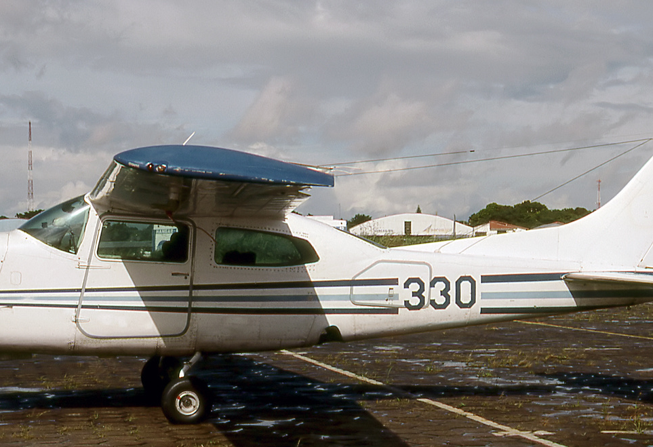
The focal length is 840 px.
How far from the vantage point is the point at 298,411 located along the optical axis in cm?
914

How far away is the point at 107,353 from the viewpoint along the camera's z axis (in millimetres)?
8747

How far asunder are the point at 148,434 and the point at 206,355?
1479mm

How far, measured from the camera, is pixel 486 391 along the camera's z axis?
1058cm

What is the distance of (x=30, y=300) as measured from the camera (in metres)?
8.46

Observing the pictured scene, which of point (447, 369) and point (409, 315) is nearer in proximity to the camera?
point (409, 315)

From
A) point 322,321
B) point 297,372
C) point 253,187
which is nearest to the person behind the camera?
point 253,187

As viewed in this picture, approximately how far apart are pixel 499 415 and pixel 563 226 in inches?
101

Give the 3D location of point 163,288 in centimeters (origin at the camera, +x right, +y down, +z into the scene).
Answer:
(-171, 68, 870)

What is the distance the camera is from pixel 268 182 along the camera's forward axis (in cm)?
654

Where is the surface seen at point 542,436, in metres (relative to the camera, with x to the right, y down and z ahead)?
(2.05, 2.03, 7.98)

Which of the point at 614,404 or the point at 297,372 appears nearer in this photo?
the point at 614,404

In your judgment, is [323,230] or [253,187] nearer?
[253,187]

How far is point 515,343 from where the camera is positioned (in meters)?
16.3

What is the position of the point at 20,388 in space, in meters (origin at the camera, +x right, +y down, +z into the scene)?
(-3.88, 2.09, 10.45)

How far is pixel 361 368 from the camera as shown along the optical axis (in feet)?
41.4

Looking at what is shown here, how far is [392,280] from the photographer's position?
9401 mm

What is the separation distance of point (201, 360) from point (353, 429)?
186cm

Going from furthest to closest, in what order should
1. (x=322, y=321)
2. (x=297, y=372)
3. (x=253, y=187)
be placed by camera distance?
1. (x=297, y=372)
2. (x=322, y=321)
3. (x=253, y=187)

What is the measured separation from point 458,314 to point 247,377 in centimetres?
351

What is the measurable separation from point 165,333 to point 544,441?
155 inches

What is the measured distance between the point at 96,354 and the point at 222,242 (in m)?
1.78

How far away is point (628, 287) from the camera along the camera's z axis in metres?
9.86
